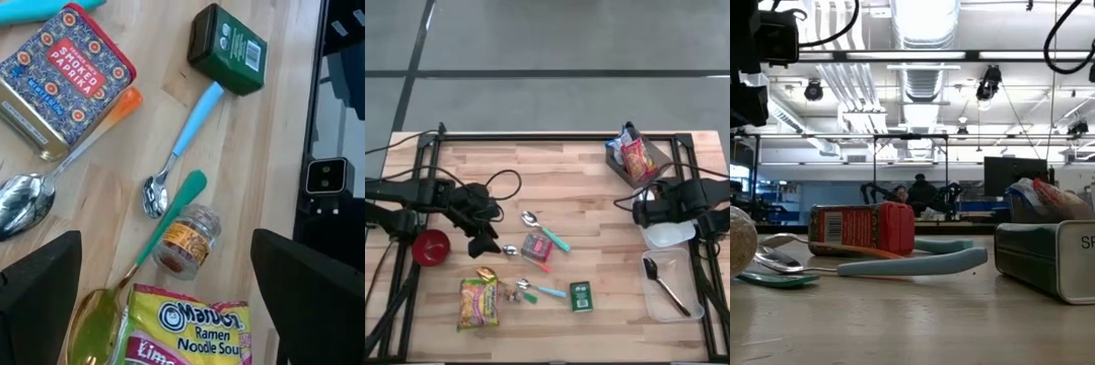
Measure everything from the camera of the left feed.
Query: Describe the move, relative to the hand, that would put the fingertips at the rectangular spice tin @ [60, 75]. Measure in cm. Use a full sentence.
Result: Using the gripper's own axes, the move from the fingertips to the rectangular spice tin @ [60, 75] is 5.9 centimeters left, 5.0 centimeters up and 11.6 centimeters forward.
